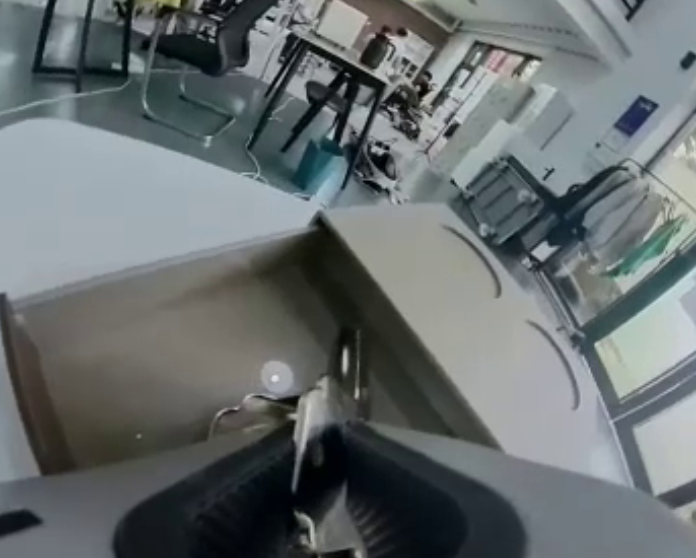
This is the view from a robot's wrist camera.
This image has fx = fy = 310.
1. What's the distance to the spot at column 512, row 203 from the camera position, in centimetres? Digits only.
304
2. What's the distance to the spot at column 274, row 41 from the camera position, in centimetres? Digits only.
297
3. What's the distance to the spot at column 370, row 102 from the camera position, in centimetres? Digits only.
185
